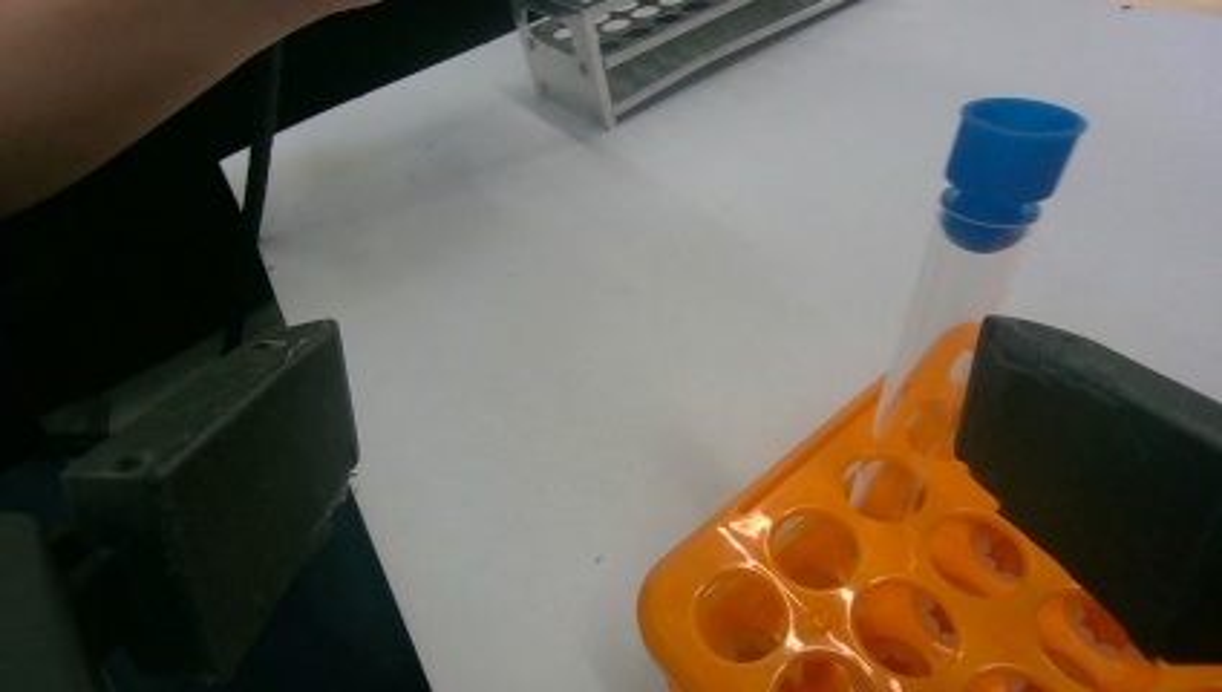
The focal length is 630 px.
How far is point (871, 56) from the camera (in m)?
0.392
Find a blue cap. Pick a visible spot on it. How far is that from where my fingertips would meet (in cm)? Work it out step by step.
Where the fingertips would meet: pixel (659, 394), depth: about 11.2 cm
Blue cap: pixel (1015, 139), depth: about 8.8 cm
Forward = object depth - fingertip depth = 8.8 - 11.2 = -2.4 cm
Right of the fingertips: about 4.8 cm
Down from the fingertips: about -3.8 cm
Total distance = sqrt(forward^2 + right^2 + down^2) = sqrt((-2.4)^2 + 4.8^2 + (-3.8)^2) = 6.6 cm
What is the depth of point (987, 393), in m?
0.082
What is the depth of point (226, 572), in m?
0.063
